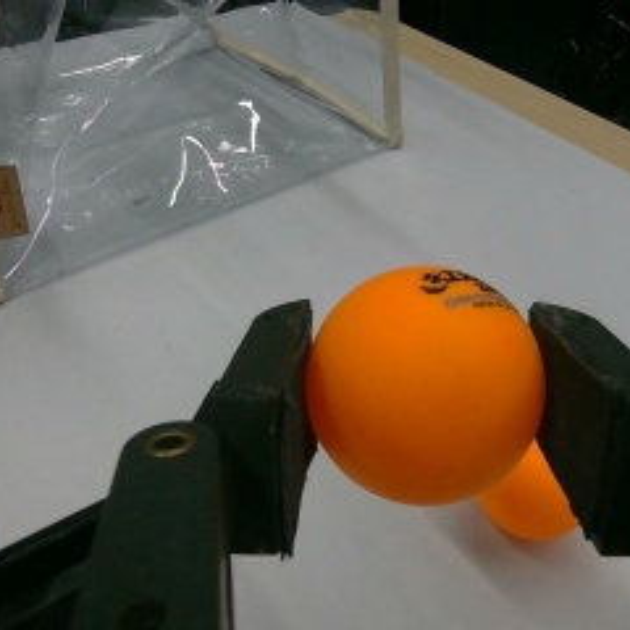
Would you mind estimating how wide the orange ball at (423, 366) is?
Answer: ~4cm
how far the orange ball at (423, 366) from the bag at (80, 124)
Answer: ~36cm
